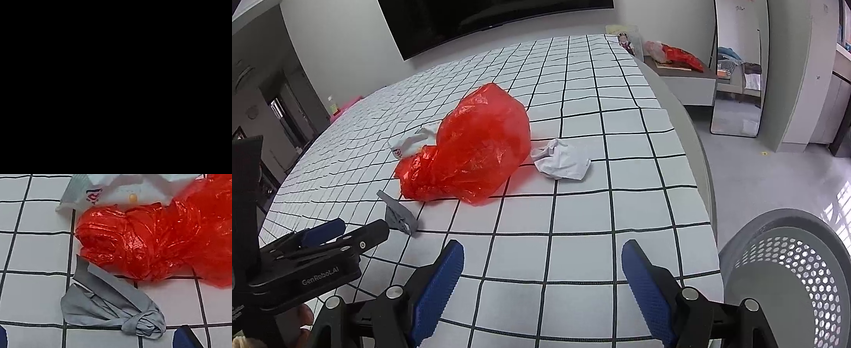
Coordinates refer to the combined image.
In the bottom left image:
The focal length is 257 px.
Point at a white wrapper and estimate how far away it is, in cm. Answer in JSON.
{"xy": [124, 187], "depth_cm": 16.9}
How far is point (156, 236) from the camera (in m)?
0.15
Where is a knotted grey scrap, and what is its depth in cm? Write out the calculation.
Location: (111, 309)
Edge pixels: (68, 287), (165, 321)
Span in pixels = √((165 − 68)² + (321 − 287)²) = 103 px
Actual span ≈ 6.2 cm
Depth = focal length × actual span ÷ span in pixels = 257 × 6.2 ÷ 103 = 15.5 cm
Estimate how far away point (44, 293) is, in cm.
16.9
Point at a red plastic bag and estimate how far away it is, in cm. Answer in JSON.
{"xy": [191, 222], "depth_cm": 14.8}
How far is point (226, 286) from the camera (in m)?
0.17
